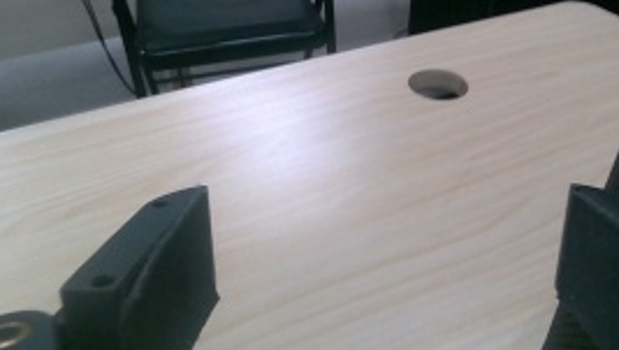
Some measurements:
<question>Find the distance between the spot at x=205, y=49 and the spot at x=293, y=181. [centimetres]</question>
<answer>77.4 cm</answer>
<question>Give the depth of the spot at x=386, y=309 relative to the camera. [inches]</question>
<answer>9.9 in</answer>
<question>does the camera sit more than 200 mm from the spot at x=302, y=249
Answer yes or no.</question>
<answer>Yes</answer>
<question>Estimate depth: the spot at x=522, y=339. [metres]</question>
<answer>0.235 m</answer>
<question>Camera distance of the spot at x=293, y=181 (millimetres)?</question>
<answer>328 mm</answer>
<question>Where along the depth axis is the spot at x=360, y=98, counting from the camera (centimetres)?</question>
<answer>40.2 cm</answer>
